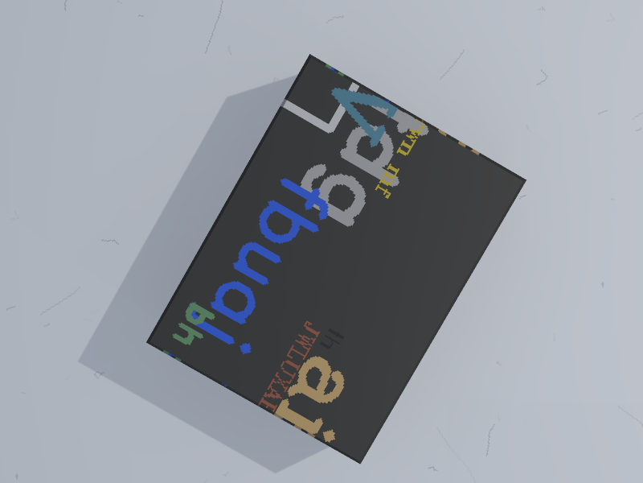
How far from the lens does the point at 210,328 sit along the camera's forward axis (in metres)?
0.218

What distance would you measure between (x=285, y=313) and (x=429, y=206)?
0.045 metres

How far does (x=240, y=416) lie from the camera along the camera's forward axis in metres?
0.248

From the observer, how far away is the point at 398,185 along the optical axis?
21.6 centimetres

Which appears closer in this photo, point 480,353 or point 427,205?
point 427,205

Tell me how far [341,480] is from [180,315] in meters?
0.072

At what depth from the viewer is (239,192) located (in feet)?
0.708

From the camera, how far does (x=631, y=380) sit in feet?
0.812

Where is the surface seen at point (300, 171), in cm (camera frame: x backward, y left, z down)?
(-21.6, 0.5, -1.7)

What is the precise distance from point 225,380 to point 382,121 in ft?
0.246

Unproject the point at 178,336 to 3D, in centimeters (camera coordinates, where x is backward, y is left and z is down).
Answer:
(-21.8, 3.6, 2.4)

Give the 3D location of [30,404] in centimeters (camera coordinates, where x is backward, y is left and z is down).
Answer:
(-24.8, 8.3, 4.6)

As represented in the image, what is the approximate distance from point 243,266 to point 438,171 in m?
0.054

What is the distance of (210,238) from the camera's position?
216mm

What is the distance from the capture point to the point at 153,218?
0.804 feet

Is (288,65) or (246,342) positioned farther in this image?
(288,65)

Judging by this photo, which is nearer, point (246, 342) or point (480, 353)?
point (246, 342)

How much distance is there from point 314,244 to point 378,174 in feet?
0.077

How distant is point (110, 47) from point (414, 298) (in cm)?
10.9

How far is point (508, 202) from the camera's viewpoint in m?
0.216

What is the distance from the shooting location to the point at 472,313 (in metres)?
0.247
